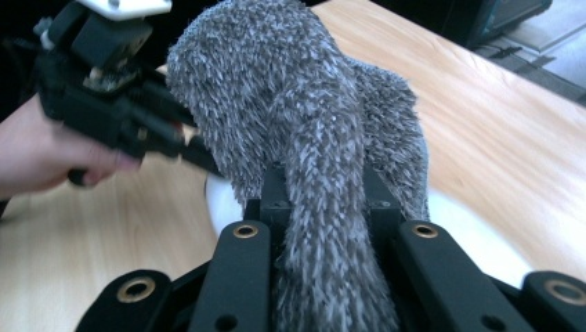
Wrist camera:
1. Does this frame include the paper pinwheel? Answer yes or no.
No
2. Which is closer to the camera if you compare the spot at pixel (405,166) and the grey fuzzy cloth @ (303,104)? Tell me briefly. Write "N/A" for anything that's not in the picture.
The grey fuzzy cloth @ (303,104).
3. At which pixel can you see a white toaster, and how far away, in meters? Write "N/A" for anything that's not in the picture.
N/A
